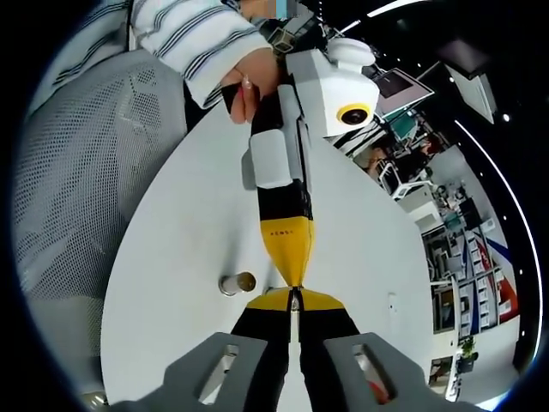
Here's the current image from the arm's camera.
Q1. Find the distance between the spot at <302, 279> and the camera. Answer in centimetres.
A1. 10.9 cm

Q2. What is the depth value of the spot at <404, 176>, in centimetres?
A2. 169.4 cm

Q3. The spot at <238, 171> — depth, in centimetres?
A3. 29.4 cm

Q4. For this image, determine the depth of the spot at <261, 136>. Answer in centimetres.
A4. 9.3 cm

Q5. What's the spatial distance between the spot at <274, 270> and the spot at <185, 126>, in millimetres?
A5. 282 mm

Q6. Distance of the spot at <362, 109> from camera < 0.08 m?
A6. No

